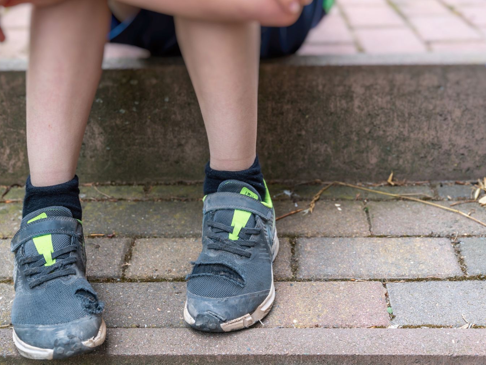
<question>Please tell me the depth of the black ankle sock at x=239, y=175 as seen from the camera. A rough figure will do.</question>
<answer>approximately 1020mm</answer>
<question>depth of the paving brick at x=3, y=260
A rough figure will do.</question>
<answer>approximately 1079mm</answer>
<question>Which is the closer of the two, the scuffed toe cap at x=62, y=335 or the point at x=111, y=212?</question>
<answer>the scuffed toe cap at x=62, y=335</answer>
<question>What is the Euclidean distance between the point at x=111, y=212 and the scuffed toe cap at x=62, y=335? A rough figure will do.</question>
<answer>approximately 313mm</answer>
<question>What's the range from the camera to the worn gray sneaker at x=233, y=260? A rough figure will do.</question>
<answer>approximately 977mm</answer>
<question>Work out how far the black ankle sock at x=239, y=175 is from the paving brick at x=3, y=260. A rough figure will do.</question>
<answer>approximately 321mm</answer>
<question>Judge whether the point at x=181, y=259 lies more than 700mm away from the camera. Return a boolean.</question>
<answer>true</answer>
